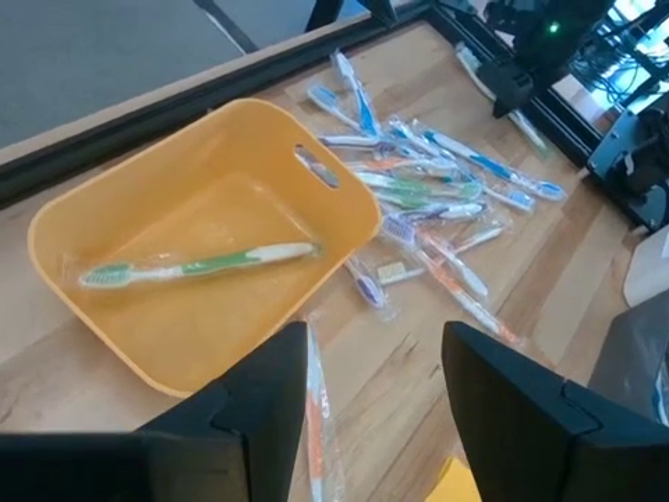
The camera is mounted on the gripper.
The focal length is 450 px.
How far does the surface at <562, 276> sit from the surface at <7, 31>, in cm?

172.3 cm.

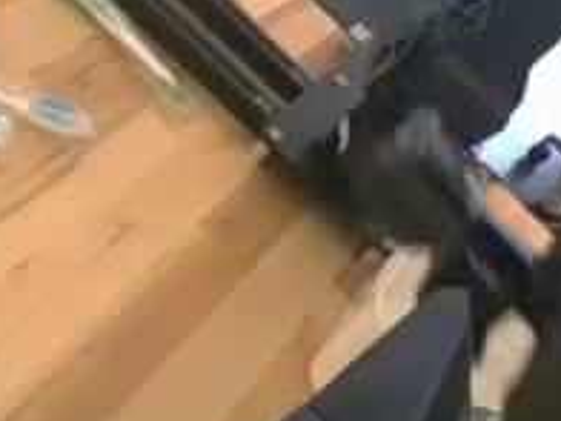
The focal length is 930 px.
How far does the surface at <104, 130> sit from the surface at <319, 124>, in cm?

14.9 cm.

